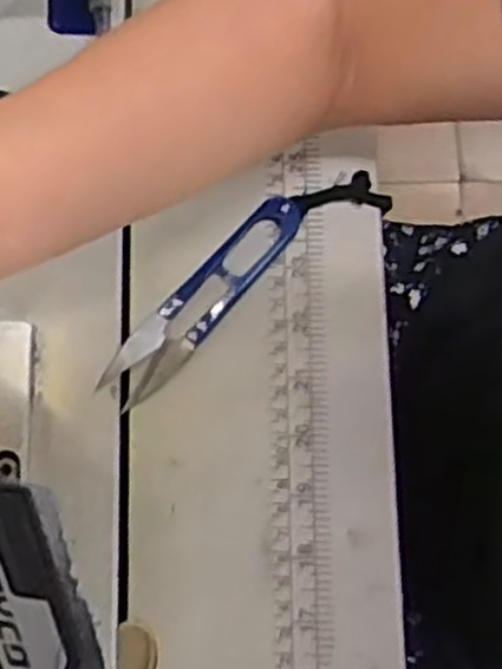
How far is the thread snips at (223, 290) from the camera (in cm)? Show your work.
Edge pixels: (96, 386), (369, 173)
Actual size ≈ 15.7 cm
Size in the image = √((369 − 96)² + (386 − 173)²) = 346 px
Focal length ≈ 900 px
Depth = focal length × actual size ÷ size in the image = 900 × 15.7 ÷ 346 = 40.8 cm
